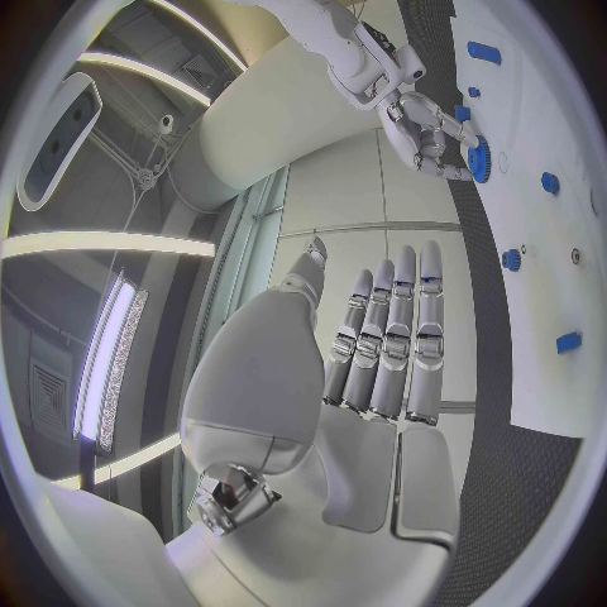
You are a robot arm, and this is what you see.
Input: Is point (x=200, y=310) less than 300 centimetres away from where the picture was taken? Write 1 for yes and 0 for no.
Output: 1
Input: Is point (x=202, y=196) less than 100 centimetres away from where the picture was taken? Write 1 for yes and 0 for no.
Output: 0
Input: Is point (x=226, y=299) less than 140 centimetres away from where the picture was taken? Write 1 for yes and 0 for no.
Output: 0
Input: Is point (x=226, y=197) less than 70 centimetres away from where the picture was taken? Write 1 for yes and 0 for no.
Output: 0
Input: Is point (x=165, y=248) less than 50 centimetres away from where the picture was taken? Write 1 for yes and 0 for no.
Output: 0
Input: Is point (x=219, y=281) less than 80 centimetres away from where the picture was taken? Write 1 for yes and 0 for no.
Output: 0
